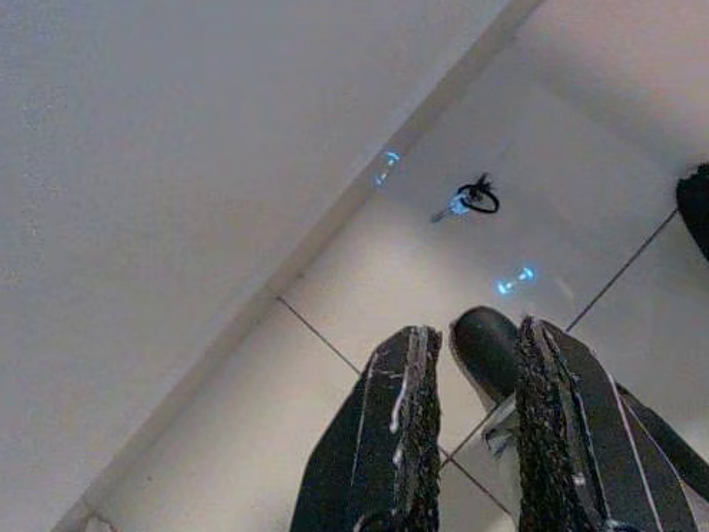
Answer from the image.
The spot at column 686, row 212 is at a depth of 62.9 cm.
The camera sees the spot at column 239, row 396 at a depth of 70.0 cm.
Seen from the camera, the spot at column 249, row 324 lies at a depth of 66.2 cm.
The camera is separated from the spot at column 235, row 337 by 65.1 cm.
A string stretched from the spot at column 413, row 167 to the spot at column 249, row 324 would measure 25.8 cm.
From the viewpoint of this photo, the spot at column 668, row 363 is 64.3 cm away.
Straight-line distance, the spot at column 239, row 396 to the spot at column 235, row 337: 8.9 cm.
